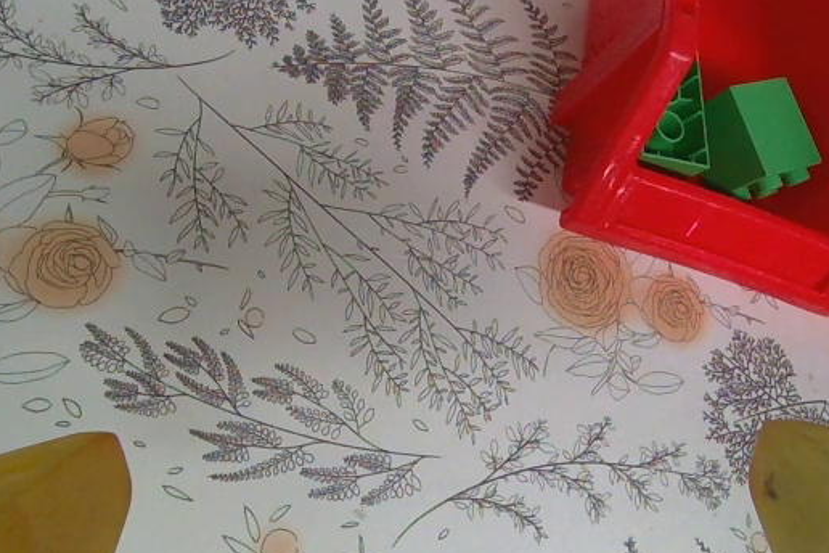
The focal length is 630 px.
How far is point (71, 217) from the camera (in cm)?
18.8
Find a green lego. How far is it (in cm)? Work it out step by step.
Location: (762, 143)
Edge pixels: (731, 89), (772, 194)
Size in the image = √((772 - 731)² + (194 - 89)²) = 113 px
True size ≈ 4.4 cm
Distance from the camera = focal length × true size / size in the image = 630 × 4.4 / 113 = 24.5 cm
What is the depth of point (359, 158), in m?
0.224
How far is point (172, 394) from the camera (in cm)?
18.4
